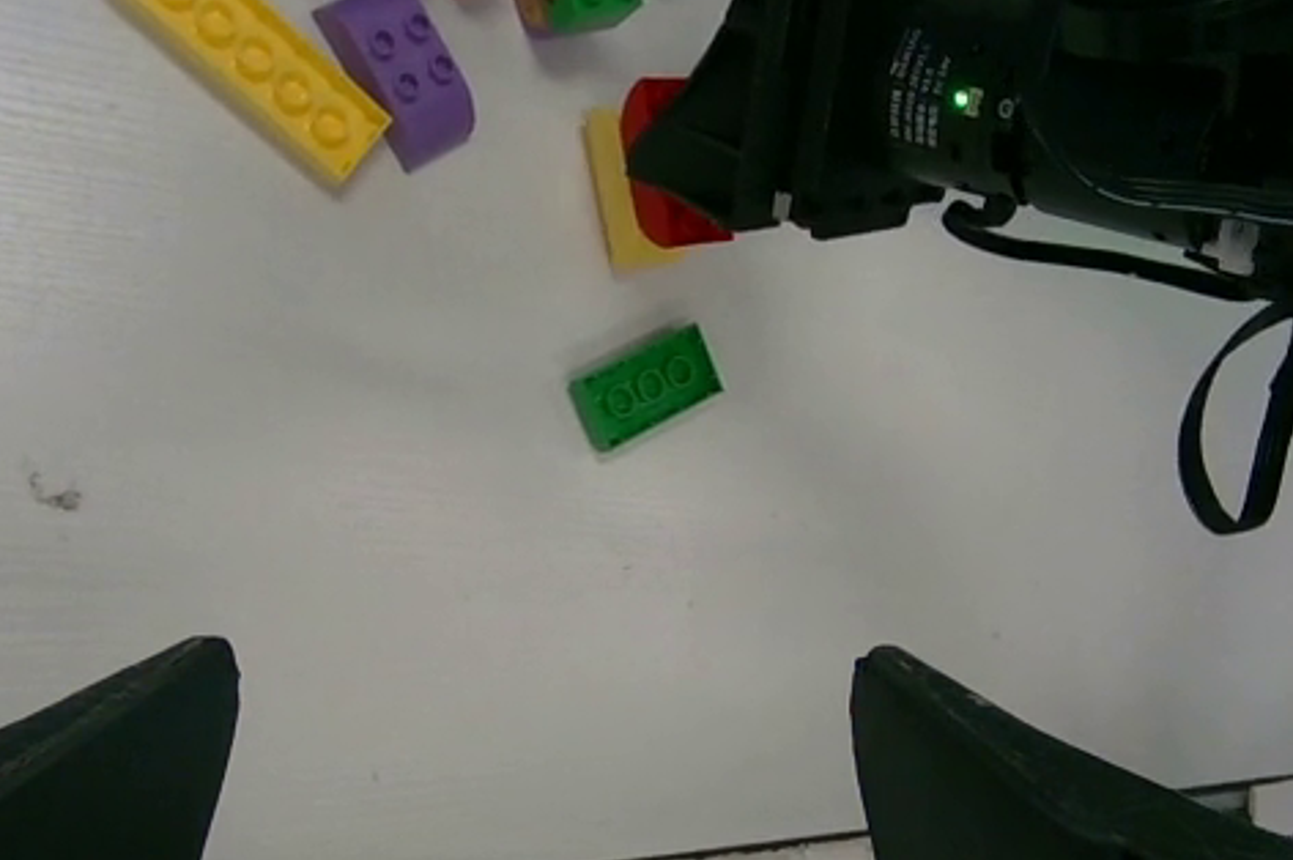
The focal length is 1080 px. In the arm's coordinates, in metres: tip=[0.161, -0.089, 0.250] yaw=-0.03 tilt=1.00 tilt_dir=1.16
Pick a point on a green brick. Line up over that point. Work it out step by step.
Green brick: at (661, 376)
Where the gripper would land: (201, 599)
Error right in the picture ≈ 0.174 m
Error up in the picture ≈ 0.088 m
Picture right, in the arm's axes = (cos(yaw), sin(yaw)) = (cos(-0.03), sin(-0.03)) = (1.000, -0.030)
Picture up, in the arm's axes = (-sin(yaw), cos(yaw)) = (0.030, 1.000)
Move = error right × picture right + error up × picture up = 0.174 × (1.000, -0.030) + 0.088 × (0.030, 1.000) = (0.177, 0.083) m
Goal = tip + move = (0.161, -0.089) + (0.177, 0.083) = (0.338, -0.006) m
Distance to move = √(0.177² + 0.083²) = 0.195 m
Lined up before moving (within 0.02 m)? 0.195 ≥ 0.02, so no
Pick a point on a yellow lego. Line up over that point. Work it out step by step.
Yellow lego: at (193, 4)
Where the gripper would land: (201, 599)
Error right in the picture ≈ -0.008 m
Error up in the picture ≈ 0.196 m
Picture right, in the arm's axes = (cos(yaw), sin(yaw)) = (cos(-0.03), sin(-0.03)) = (1.000, -0.030)
Picture up, in the arm's axes = (-sin(yaw), cos(yaw)) = (0.030, 1.000)
Move = error right × picture right + error up × picture up = -0.008 × (1.000, -0.030) + 0.196 × (0.030, 1.000) = (-0.002, 0.196) m
Goal = tip + move = (0.161, -0.089) + (-0.002, 0.196) = (0.159, 0.107) m
Distance to move = √((-0.002)² + 0.196²) = 0.196 m
Lined up before moving (within 0.02 m)? 0.196 ≥ 0.02, so no
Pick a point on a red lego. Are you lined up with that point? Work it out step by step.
Red lego: at (669, 223)
Where the gripper would land: (201, 599)
Error right in the picture ≈ 0.164 m
Error up in the picture ≈ 0.144 m
Picture right, in the arm's axes = (cos(yaw), sin(yaw)) = (cos(-0.03), sin(-0.03)) = (1.000, -0.030)
Picture up, in the arm's axes = (-sin(yaw), cos(yaw)) = (0.030, 1.000)
Move = error right × picture right + error up × picture up = 0.164 × (1.000, -0.030) + 0.144 × (0.030, 1.000) = (0.168, 0.139) m
Goal = tip + move = (0.161, -0.089) + (0.168, 0.139) = (0.329, 0.050) m
Distance to move = √(0.168² + 0.139²) = 0.218 m
Lined up (within 0.02 m)? 0.218 ≥ 0.02, so no
